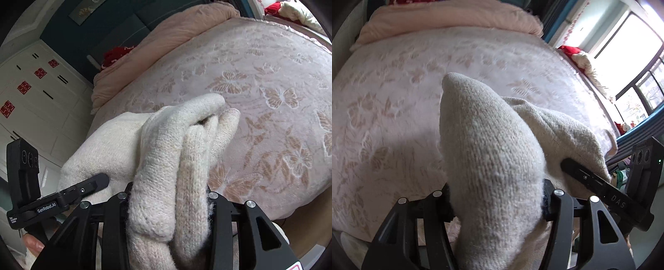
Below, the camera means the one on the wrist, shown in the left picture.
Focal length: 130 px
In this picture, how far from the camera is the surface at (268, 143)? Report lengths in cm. ~19.5 cm.
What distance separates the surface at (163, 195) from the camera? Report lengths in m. ~0.072 m.
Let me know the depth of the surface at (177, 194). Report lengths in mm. ~76 mm.
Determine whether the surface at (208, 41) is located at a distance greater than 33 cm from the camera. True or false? True.
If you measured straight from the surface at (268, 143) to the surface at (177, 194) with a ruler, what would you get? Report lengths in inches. ~8.9 in.
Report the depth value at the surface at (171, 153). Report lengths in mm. ~83 mm.
